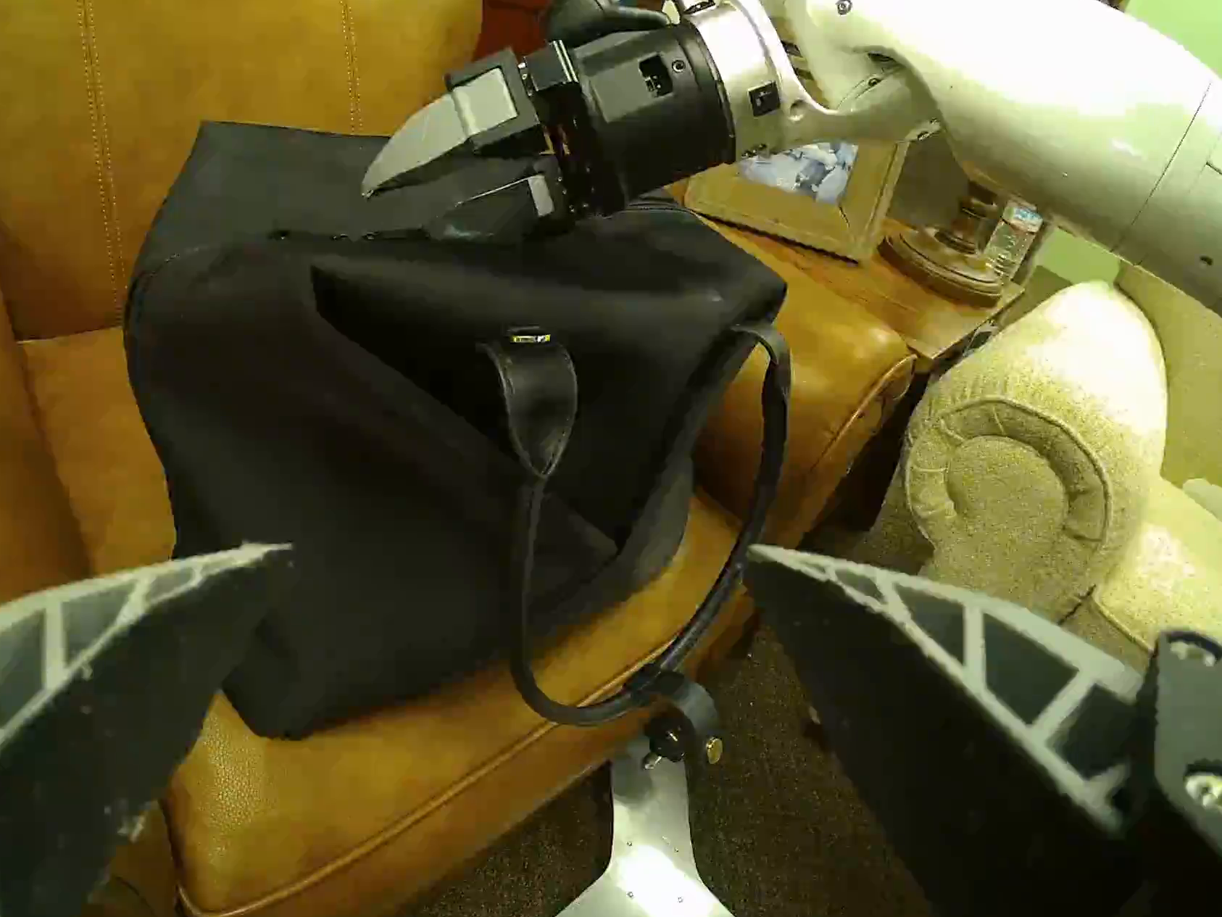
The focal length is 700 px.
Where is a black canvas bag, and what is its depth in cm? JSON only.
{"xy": [331, 412], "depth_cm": 30.3}
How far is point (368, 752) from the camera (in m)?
0.404
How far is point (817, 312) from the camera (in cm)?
71.2
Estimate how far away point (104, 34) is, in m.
0.625
